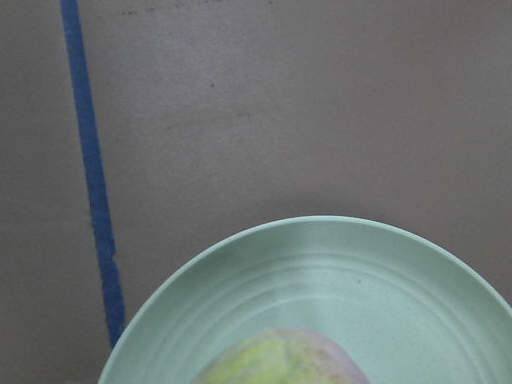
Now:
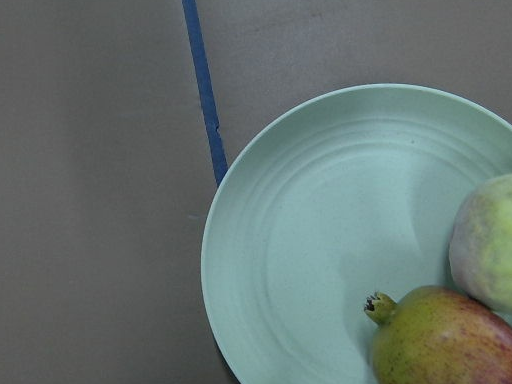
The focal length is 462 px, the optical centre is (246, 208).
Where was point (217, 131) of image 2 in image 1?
[112, 259]
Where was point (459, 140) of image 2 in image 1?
[414, 283]
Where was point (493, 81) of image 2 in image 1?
[444, 207]
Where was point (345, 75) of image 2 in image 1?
[277, 191]
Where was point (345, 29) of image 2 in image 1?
[277, 135]
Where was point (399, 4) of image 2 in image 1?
[339, 110]
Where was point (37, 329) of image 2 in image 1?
out of view
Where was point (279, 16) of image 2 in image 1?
[197, 113]
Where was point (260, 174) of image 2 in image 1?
[169, 327]
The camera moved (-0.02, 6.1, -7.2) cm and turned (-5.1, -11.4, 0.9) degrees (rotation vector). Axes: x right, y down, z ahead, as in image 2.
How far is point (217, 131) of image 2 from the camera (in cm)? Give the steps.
Same point in image 1: (112, 259)
Lens distortion: small
With the camera's turn undone = (112, 259) rotated by (5.1, 11.4, -0.9) degrees = (208, 218)
Disparity in y = 218 - 131 = 87 px
Pixels from centre = 218 - 208 = 10 px
Depth = (focal length · move down - pixels from centre · move ahead) / disparity = (462 · 6.1 - 10 · (-7.2)) / 87 = (2818.2 - (-72)) / 87 = 2890.2 / 87 = 33.2 cm
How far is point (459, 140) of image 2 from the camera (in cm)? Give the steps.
Same point in image 1: (414, 283)
Lens distortion: small
With the camera's turn undone = (414, 283) rotated by (5.1, 11.4, -0.9) degrees = (526, 243)
Disparity in y = 243 - 140 = 103 px
Pixels from centre = 243 - 208 = 35 px
Depth = (focal length · move down - pixels from centre · move ahead) / disparity = (462 · 6.1 - 35 · (-7.2)) / 103 = (2818.2 - (-252)) / 103 = 3070.2 / 103 = 29.8 cm
